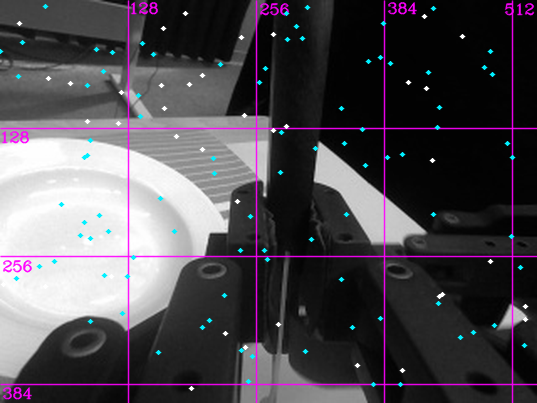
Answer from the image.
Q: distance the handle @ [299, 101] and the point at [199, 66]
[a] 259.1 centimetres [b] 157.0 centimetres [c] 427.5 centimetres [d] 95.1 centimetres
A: [a]
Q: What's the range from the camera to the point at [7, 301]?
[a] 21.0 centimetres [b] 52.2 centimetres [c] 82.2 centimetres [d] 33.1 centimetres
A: [a]
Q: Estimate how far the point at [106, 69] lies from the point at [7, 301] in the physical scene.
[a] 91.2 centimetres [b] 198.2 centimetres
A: [b]
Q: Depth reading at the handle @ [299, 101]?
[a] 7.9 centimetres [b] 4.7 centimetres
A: [a]
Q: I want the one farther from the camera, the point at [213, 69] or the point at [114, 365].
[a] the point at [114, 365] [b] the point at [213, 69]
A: [b]
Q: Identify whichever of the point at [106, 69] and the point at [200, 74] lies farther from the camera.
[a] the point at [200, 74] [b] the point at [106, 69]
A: [a]
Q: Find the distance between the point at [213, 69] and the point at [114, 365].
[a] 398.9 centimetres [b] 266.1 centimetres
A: [b]
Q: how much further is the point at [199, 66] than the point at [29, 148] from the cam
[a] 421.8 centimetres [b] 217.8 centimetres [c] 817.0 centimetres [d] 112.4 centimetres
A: [b]
